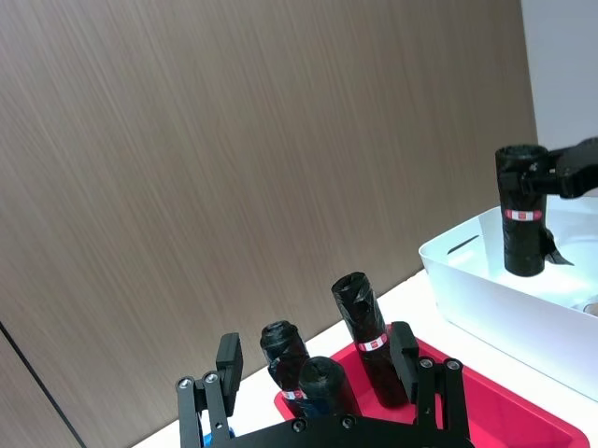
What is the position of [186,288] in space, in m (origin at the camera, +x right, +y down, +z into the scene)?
(-0.162, 0.099, 0.521)

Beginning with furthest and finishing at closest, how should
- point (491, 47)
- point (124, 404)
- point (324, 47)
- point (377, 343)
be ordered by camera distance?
point (491, 47), point (324, 47), point (124, 404), point (377, 343)

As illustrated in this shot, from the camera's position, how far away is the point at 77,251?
0.460 m

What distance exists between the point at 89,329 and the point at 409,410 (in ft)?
1.343

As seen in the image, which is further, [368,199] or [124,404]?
[368,199]

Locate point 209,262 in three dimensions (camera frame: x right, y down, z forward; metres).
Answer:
(-0.131, 0.063, 0.532)

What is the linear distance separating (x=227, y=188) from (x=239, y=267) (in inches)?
4.71

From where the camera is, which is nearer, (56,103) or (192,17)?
(56,103)

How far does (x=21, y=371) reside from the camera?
0.445m

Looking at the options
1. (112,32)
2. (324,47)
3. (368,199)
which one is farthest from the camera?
(368,199)

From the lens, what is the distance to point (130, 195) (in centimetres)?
48.0

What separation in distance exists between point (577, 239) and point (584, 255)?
2.4 cm

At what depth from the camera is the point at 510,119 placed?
75.0cm

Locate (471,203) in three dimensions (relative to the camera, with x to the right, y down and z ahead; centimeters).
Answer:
(34.6, -3.3, 74.3)

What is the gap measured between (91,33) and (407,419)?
58.7 centimetres

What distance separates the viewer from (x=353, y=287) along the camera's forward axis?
1.316ft

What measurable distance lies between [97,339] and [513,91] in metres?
0.854

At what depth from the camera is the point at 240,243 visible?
1.800ft

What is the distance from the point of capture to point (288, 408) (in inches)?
15.38

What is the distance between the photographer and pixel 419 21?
0.625 metres

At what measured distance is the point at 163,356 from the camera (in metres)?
0.516

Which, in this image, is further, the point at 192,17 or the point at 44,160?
the point at 192,17

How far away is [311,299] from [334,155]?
240 mm
